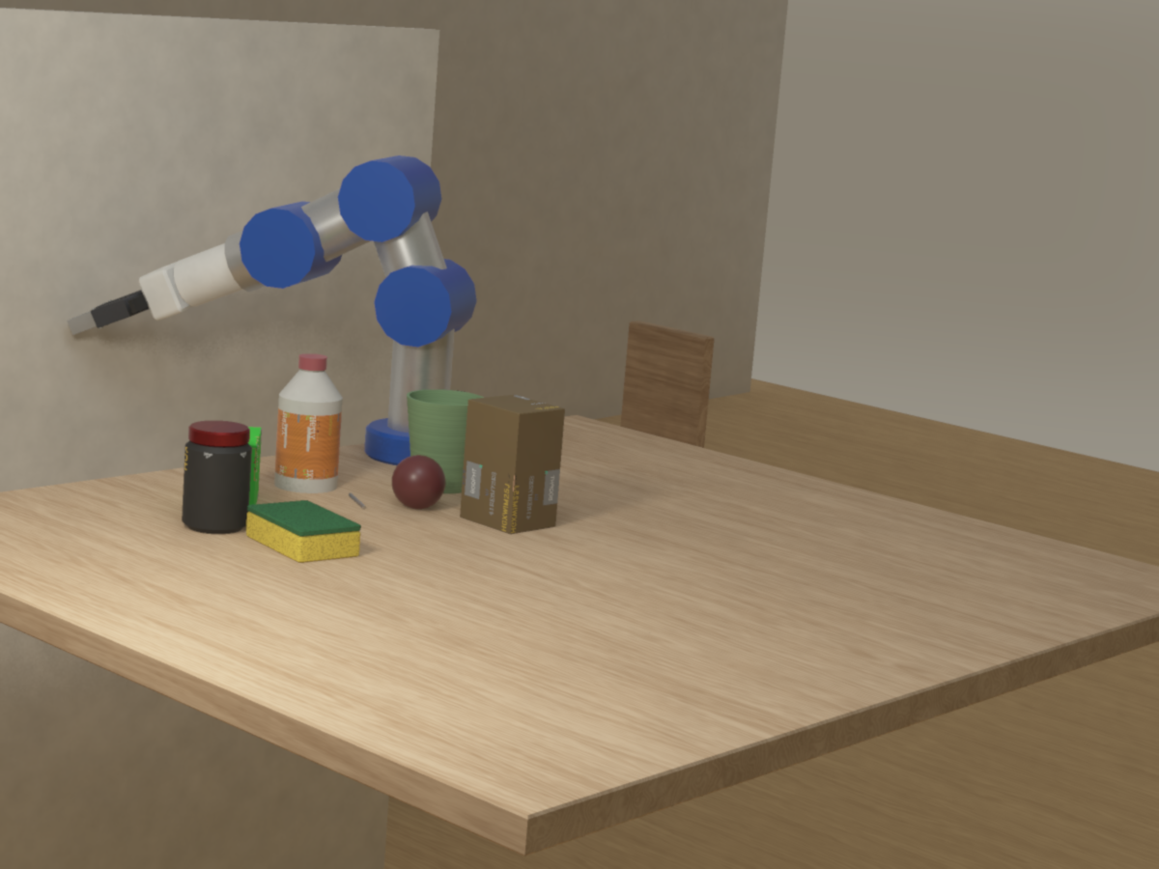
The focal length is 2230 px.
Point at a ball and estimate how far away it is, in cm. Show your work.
Location: (418, 482)
Opposite edges: (391, 481), (445, 481)
Size in pixels = 445 - 391 = 54 px
Actual size ≈ 5.6 cm
Distance = focal length × actual size / size in pixels = 2230 × 5.6 / 54 = 231.3 cm
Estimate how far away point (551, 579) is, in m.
2.110
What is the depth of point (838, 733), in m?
1.784
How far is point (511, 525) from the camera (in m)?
2.262
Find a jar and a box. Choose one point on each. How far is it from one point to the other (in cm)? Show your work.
Jar: at (216, 477), depth ≈ 215.5 cm
Box: at (512, 463), depth ≈ 225.2 cm
Offset across the image ≈ 28.3 cm
Depth offset = 225.2 - 215.5 = 9.7 cm
Distance = √(offset across the image² + depth offset²) = √(28.3² + 9.7²) = 29.9 cm
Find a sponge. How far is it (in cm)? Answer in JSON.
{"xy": [303, 531], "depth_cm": 208.9}
